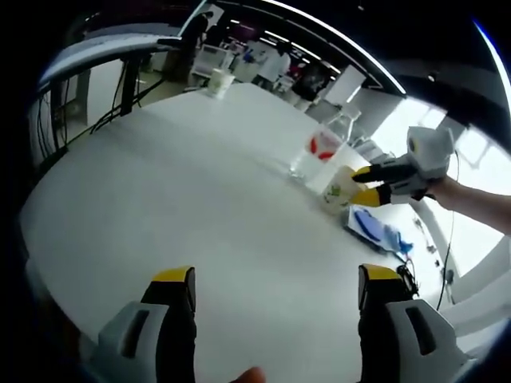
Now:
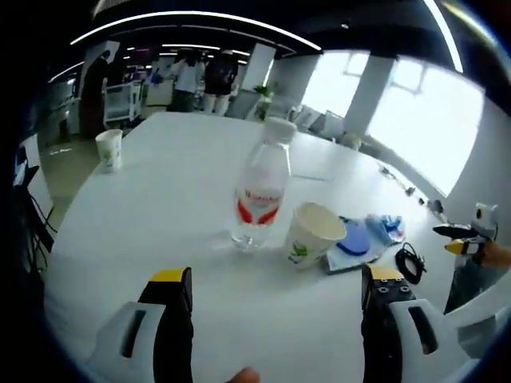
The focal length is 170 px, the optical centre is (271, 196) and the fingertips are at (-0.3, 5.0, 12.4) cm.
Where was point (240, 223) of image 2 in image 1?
[307, 152]
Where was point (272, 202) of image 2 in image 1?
[333, 146]
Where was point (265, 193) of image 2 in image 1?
[332, 138]
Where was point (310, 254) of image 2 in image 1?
[340, 196]
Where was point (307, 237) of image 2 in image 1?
[344, 180]
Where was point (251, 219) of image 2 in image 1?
[316, 151]
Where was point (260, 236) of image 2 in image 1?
[310, 175]
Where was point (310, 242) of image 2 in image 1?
[346, 184]
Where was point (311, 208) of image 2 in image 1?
[352, 173]
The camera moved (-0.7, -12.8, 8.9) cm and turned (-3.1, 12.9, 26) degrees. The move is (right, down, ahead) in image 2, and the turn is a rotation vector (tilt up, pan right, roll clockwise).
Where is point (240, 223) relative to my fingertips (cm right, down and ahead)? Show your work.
Match in image 1: (307, 152)
Lens distortion: small
Corrected for the turn = (307, 152) rotated by (3.1, -12.9, -26) degrees = (245, 140)
Parallax in y = 140 - 223 = -83 px
Pixels from centre = 140 - 196 = -56 px
Depth = (focal length · move down - pixels from centre · move ahead) / parallax = (170 · (-12.8) - (-56) · 8.9) / (-83) = (-2176 - (-498.4)) / (-83) = -1677.6 / (-83) = 20.2 cm
Right of the camera = (x - centre x) · depth / focal length = (240 - 271) · 20.2 / 170 = -3.7 cm
Down from the camera = (y - centre y) · depth / focal length = (223 - 196) · 20.2 / 170 = 3.2 cm
From the fingertips = (right, down, depth) - fingertips = (-3.7, 3.2, 20.2) - (-0.3, 5.0, 12.4) = (-3.4, -1.8, 7.8) cm
If I closed now, would that point be between the fingertips? no
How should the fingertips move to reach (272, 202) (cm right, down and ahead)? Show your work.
Match in image 1: (333, 146)
Lens distortion: too large to triangulate
Estimated depth ≈ 17.8 cm
Right of the camera = (x - centre x) · depth / focal length = (272 - 271) · 17.8 / 170 = 0.1 cm
Down from the camera = (y - centre y) · depth / focal length = (202 - 196) · 17.8 / 170 = 0.6 cm
From the fingertips = (right, down, depth) - fingertips = (0.1, 0.6, 17.8) - (-0.3, 5.0, 12.4) = (0.4, -4.4, 5.4) cm
If I closed now, would that point be between the fingertips? no
